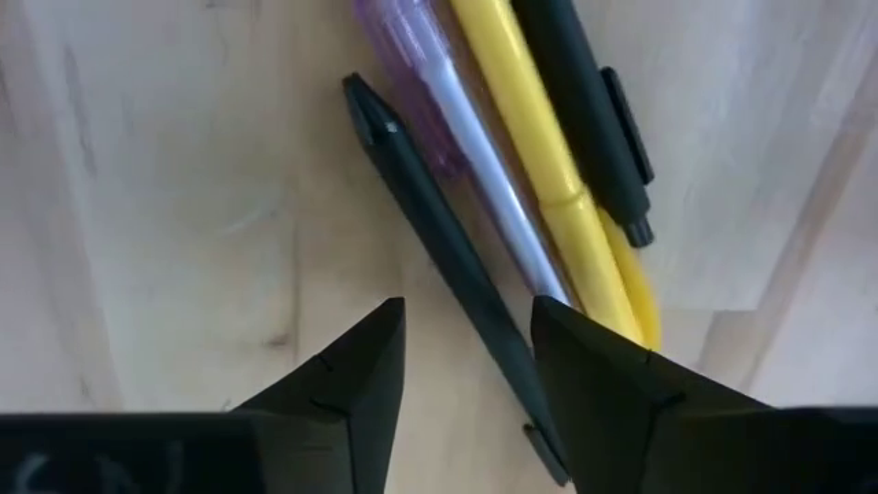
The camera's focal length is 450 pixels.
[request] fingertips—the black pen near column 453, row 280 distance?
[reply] My estimate: 1.2 cm.
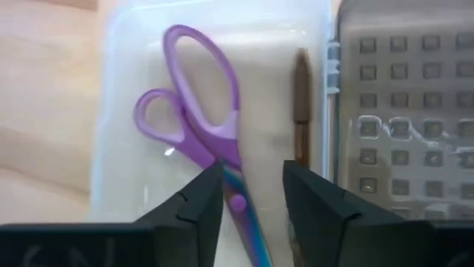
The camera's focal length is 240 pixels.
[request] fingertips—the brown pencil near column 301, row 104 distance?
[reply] My estimate: 7.1 cm.
